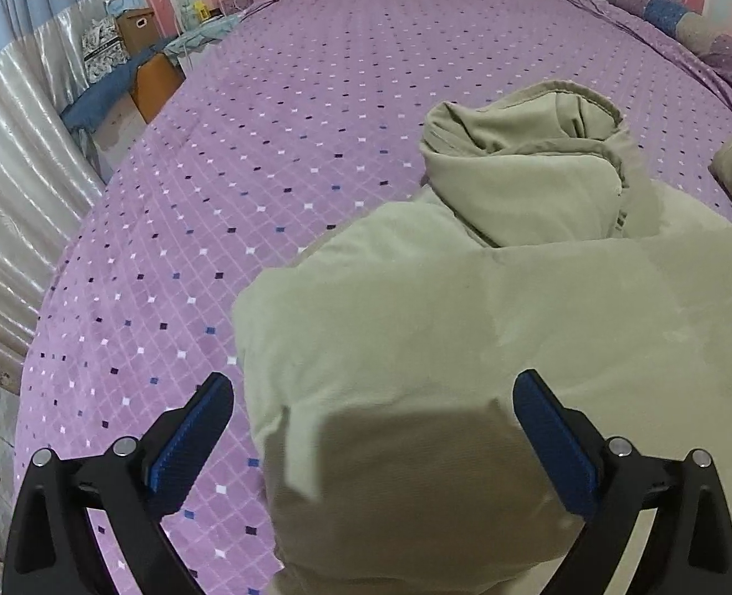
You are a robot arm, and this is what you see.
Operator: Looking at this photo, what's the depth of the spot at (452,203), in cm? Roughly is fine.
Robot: 24
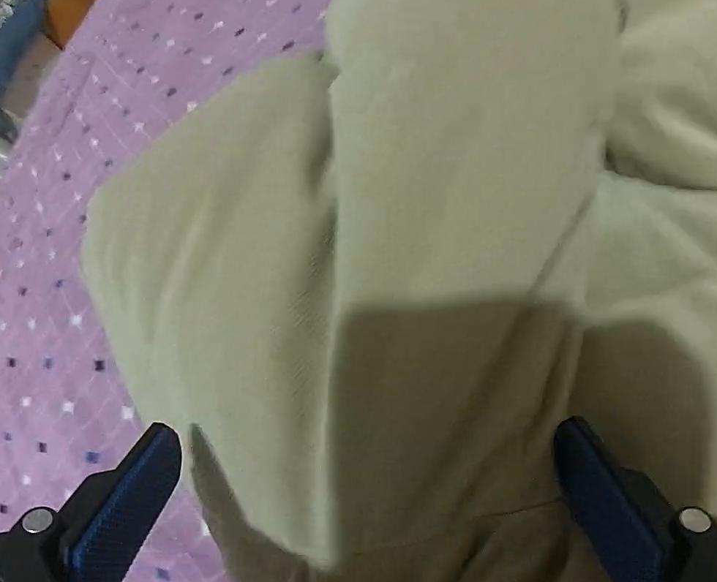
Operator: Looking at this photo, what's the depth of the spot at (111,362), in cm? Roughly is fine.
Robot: 23
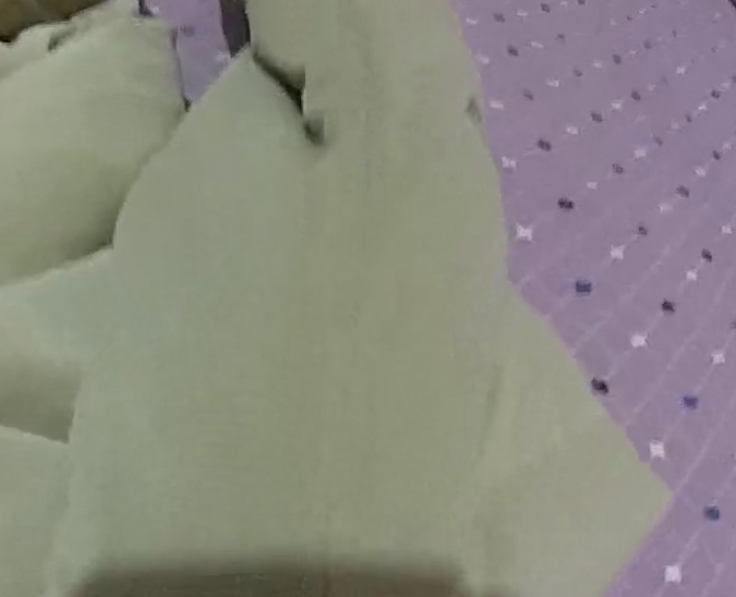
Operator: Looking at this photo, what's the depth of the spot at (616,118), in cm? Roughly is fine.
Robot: 40
